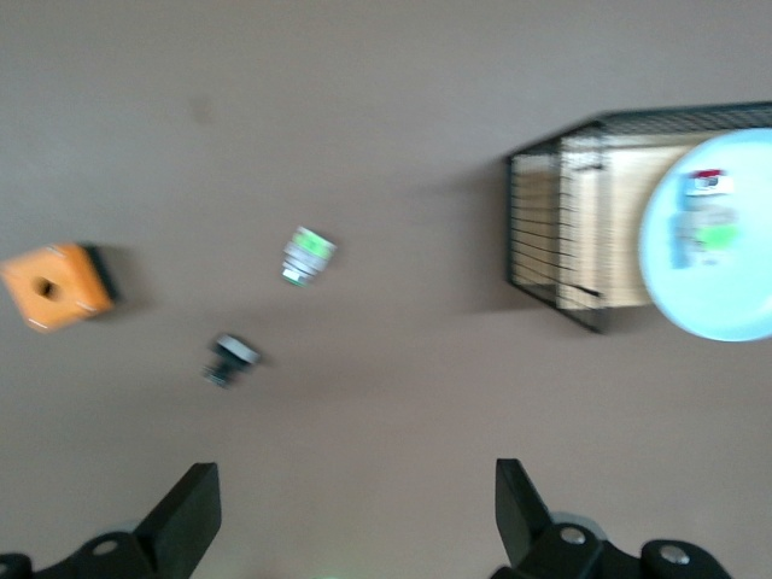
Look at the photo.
### What move in the gripper's own frame would carry the fingertips to the plate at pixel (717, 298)? Reply in plain English.
312 mm to the right, 35 mm up and 268 mm forward in the hand's frame.

